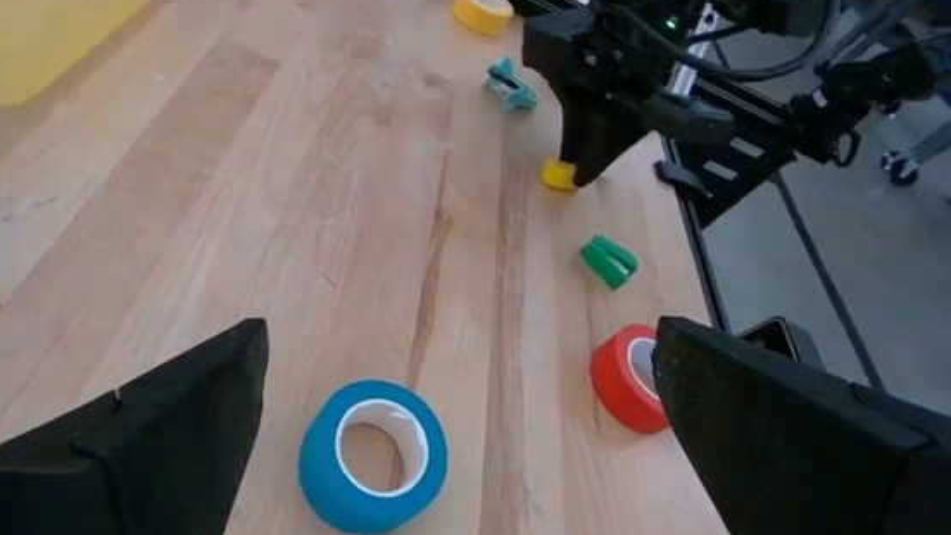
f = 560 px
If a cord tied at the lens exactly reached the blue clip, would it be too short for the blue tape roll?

No

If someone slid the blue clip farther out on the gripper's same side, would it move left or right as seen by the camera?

Right

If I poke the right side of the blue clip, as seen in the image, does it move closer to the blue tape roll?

Yes

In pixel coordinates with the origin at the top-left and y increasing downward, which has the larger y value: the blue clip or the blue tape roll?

The blue tape roll

